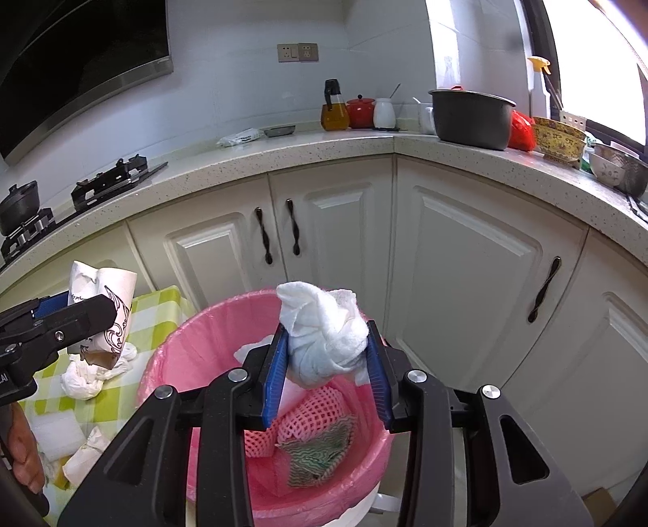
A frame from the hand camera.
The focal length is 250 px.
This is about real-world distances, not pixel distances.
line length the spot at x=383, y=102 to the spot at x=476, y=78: 39.2 centimetres.
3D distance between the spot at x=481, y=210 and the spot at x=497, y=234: 5.1 centimetres.
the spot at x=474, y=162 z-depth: 32.2 centimetres.
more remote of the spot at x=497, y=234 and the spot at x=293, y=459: The spot at x=497, y=234.
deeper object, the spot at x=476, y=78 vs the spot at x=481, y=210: The spot at x=476, y=78.
